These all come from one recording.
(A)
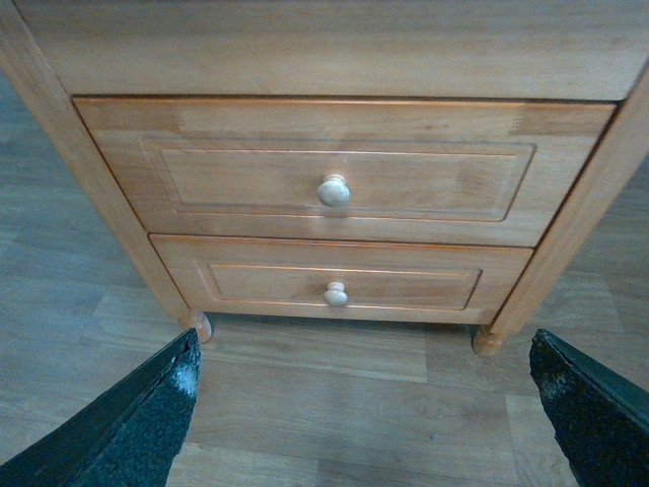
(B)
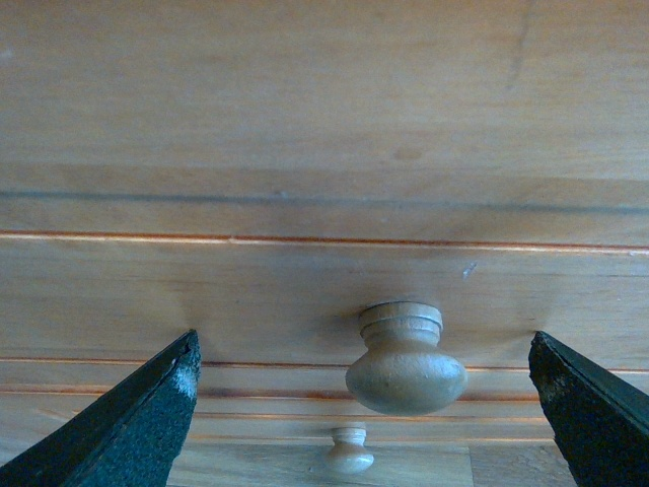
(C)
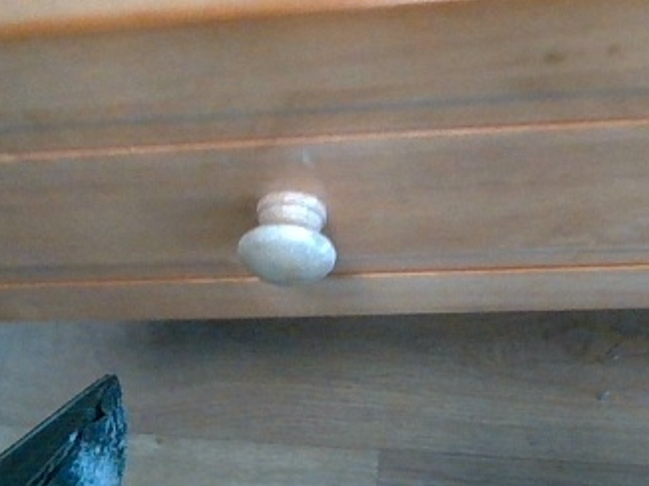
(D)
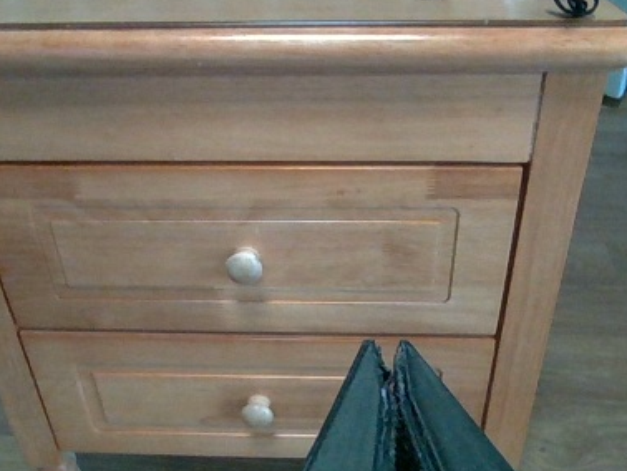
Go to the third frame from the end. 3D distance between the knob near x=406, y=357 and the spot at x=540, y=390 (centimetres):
4
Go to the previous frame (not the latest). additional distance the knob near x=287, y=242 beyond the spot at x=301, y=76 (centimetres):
3
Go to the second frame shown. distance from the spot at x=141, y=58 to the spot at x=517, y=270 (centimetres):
7
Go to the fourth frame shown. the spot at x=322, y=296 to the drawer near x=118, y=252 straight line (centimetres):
15
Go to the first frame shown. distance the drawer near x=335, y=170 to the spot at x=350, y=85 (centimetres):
7
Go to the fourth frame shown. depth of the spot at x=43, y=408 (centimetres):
58
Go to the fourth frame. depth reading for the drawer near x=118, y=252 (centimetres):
47
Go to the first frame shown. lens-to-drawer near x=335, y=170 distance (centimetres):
32
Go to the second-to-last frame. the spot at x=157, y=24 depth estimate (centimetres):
15
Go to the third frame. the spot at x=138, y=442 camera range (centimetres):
55
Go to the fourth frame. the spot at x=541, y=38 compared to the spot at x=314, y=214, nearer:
spot at x=541, y=38
